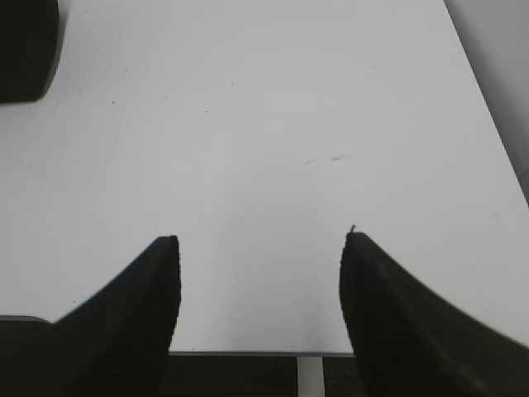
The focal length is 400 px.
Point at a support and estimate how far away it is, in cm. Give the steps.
Location: (310, 376)
Edges: (298, 377), (323, 376)
Apparent span = sqrt((323 - 298)**2 + (377 - 376)**2) = 25 px
True span ~ 1.9 cm
Depth = focal length * true span / apparent span = 400 * 1.9 / 25 = 30.4 cm
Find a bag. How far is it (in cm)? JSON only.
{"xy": [25, 49], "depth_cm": 39.1}
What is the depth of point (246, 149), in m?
0.395
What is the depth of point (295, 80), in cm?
44.6
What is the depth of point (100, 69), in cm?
44.0
